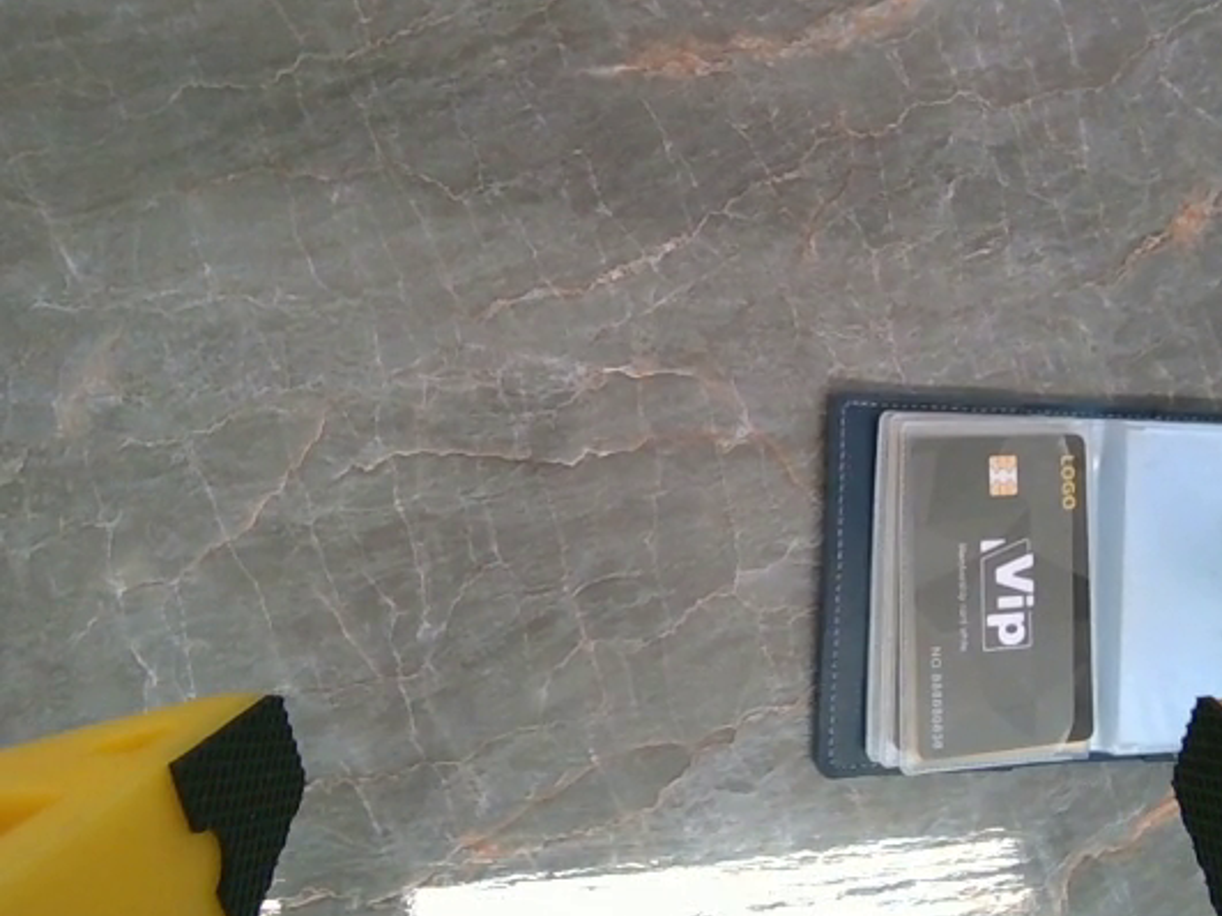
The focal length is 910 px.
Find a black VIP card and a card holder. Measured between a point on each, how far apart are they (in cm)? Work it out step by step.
Black VIP card: at (997, 588), depth ≈ 24.7 cm
Card holder: at (1209, 544), depth ≈ 26.4 cm
Gap in the image plane ≈ 6.8 cm
Depth gap = 26.4 − 24.7 = 1.7 cm
Straight-line distance = √(gap in the image plane² + depth gap²) = √(6.8² + 1.7²) = 7.0 cm
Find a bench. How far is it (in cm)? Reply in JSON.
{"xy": [459, 196], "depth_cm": 22.8}
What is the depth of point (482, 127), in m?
0.23
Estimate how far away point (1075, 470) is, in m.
0.25
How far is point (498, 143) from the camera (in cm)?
23.1
